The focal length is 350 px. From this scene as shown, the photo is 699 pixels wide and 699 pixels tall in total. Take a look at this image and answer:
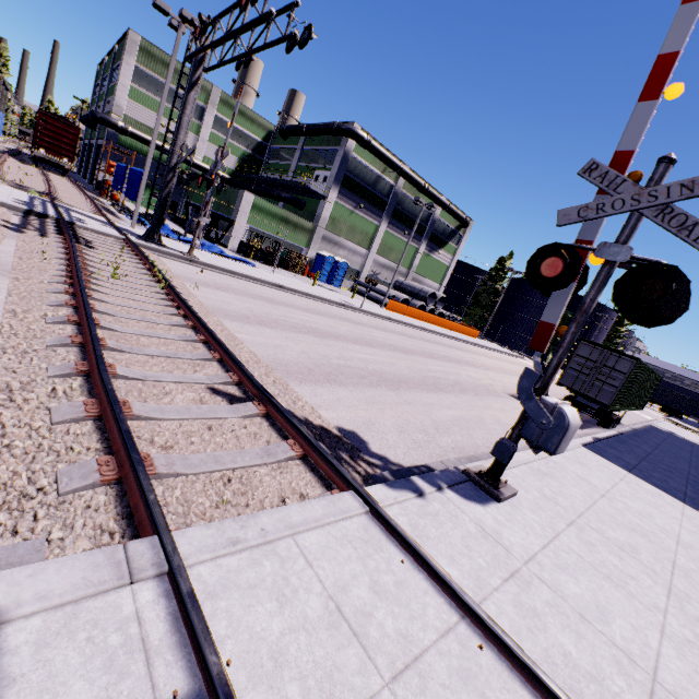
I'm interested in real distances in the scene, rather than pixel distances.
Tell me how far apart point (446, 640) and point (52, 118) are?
46.8m

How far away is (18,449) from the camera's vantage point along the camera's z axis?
3.14 meters

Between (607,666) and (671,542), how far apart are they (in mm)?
4853

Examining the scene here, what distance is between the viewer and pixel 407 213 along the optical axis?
42.1 metres

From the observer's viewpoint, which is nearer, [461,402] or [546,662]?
[546,662]

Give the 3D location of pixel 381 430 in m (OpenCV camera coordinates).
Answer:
(0.62, 1.57, 6.74)

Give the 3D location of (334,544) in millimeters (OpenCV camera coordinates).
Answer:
(-136, 1797, 3221)

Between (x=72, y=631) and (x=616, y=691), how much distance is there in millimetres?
4059

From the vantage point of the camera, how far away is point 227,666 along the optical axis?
2.03m

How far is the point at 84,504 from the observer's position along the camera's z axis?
9.26ft

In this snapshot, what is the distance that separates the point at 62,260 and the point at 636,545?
13.4m

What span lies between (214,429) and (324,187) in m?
35.2

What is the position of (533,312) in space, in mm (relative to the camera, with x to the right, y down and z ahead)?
(31610, -6285, 60031)

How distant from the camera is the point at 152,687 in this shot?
182 cm

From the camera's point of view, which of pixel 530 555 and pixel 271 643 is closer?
pixel 271 643

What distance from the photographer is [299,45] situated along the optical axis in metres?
10.5

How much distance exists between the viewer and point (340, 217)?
120 feet

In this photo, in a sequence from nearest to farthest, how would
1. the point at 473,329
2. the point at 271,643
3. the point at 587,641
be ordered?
the point at 271,643, the point at 587,641, the point at 473,329

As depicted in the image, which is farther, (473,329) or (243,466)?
(473,329)

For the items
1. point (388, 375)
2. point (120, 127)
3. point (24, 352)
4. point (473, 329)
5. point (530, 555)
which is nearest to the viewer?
point (530, 555)

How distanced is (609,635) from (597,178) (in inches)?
220

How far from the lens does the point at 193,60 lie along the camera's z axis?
48.3ft

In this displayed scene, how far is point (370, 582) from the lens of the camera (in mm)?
2975
